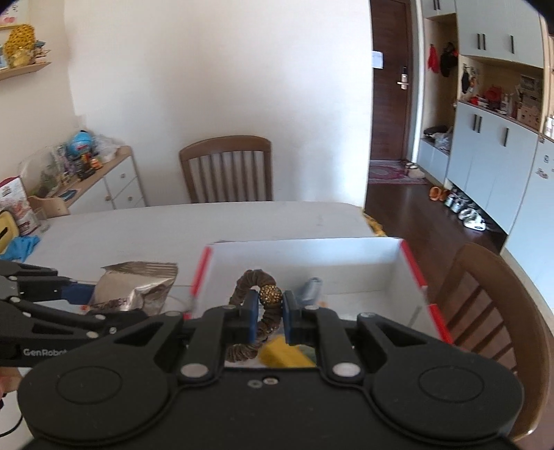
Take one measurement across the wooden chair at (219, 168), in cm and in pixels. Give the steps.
True size ≈ 44.5 cm
Edges: (182, 170), (272, 167)
Apparent size = sqrt((272 - 182)^2 + (170 - 167)^2) = 90 px
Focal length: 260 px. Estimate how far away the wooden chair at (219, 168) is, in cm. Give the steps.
Depth = focal length * true size / apparent size = 260 * 44.5 / 90 = 128.6 cm
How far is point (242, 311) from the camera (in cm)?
10.5
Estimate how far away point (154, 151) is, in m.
1.255
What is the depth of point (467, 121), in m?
1.601
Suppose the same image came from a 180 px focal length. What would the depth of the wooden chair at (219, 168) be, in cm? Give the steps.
Depth = focal length * true size / apparent size = 180 * 44.5 / 90 = 89.0 cm
